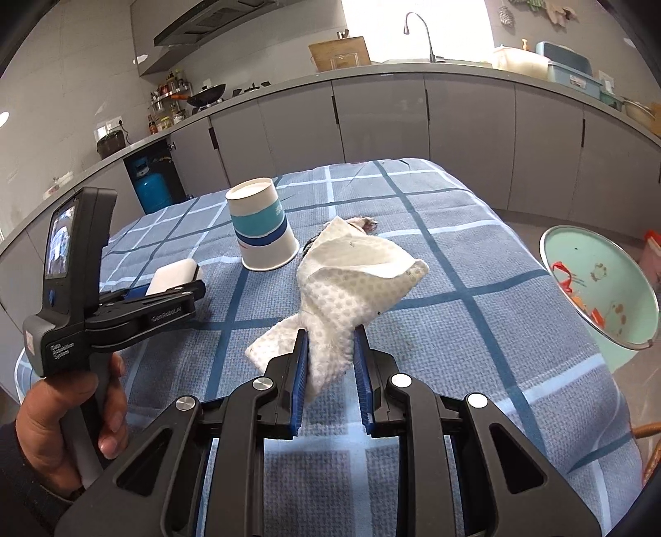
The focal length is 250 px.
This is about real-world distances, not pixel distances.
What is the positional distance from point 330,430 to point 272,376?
0.079 metres

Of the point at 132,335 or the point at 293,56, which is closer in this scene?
the point at 132,335

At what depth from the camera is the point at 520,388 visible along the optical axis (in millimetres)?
116

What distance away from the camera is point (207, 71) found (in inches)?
58.65

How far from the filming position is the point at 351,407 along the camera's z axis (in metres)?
0.142

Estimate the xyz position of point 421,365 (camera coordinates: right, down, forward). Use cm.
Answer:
(6.3, 6.3, 15.5)

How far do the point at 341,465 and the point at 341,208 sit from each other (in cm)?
30.9

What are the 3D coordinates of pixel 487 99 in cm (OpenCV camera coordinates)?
(68.2, -73.2, 74.1)

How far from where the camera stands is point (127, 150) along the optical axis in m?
1.116

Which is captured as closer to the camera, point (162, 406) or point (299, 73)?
point (162, 406)

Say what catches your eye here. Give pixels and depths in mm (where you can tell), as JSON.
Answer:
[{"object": "mint-green basin", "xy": [599, 285]}, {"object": "crumpled white paper towel", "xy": [351, 273], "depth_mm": 127}]

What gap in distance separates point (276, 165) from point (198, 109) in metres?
0.863

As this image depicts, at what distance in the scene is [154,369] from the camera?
0.181 m

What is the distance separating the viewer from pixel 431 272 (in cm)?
22.5

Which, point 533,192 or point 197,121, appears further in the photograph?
point 197,121

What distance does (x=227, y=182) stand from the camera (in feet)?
4.976

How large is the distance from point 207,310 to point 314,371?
0.170m

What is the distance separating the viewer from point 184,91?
158.5cm
